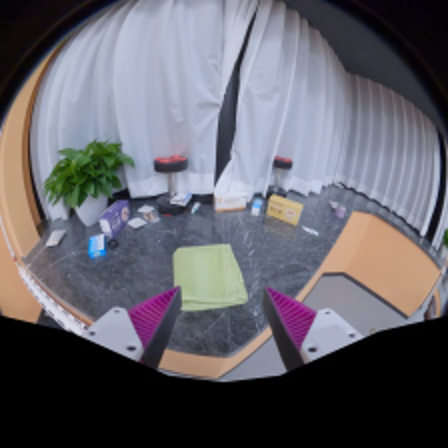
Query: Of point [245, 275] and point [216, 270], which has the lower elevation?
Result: point [245, 275]
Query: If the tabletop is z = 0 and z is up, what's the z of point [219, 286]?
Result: 27 millimeters
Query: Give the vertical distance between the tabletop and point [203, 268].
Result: 31 millimeters
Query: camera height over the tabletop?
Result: 425 millimeters
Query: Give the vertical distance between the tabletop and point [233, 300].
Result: 20 millimeters
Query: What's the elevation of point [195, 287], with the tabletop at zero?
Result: 24 millimeters
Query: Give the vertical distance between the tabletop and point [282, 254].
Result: 0 millimeters
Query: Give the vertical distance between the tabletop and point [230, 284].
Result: 27 millimeters
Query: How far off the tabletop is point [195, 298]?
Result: 20 millimeters
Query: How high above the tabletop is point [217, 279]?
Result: 29 millimeters
